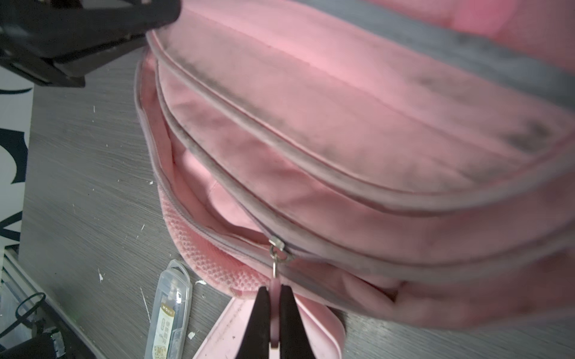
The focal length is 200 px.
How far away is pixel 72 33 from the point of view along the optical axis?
0.326ft

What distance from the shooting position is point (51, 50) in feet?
0.316

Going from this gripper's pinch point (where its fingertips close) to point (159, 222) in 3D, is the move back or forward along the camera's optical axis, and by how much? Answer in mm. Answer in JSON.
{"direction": "forward", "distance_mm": 161}

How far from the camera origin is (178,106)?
0.342ft

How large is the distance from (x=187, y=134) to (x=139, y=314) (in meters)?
0.290

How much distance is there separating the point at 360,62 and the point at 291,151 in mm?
41

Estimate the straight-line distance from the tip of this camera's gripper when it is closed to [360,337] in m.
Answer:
0.111

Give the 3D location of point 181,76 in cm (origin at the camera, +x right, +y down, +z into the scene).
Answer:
(-4.8, -4.9, 10.1)

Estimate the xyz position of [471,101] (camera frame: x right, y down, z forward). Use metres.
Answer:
(0.062, -0.023, 0.063)

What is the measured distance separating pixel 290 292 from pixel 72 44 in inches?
6.08

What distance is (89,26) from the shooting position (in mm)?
101

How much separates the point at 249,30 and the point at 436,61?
0.077 meters

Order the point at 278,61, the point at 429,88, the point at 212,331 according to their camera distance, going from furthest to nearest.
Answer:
the point at 212,331 → the point at 278,61 → the point at 429,88

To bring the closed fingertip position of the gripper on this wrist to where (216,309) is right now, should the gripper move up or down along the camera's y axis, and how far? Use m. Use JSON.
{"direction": "down", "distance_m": 0.079}

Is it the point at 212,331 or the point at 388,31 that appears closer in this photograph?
the point at 388,31

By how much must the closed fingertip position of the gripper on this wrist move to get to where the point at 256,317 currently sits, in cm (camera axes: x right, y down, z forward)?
(-0.6, -0.4, -2.1)

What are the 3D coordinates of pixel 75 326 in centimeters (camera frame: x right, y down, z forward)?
(-34.2, 23.4, 34.2)

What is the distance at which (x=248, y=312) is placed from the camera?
0.538ft

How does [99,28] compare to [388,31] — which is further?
[99,28]

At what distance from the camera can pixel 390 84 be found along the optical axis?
7.3 centimetres

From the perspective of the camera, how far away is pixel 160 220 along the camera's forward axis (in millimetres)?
254

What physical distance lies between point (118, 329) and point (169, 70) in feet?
1.173

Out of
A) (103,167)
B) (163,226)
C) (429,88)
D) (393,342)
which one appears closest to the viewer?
(429,88)

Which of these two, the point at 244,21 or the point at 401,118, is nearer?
the point at 401,118

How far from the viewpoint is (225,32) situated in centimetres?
9.9

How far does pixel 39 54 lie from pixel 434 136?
17.3cm

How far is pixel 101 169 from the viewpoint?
0.311m
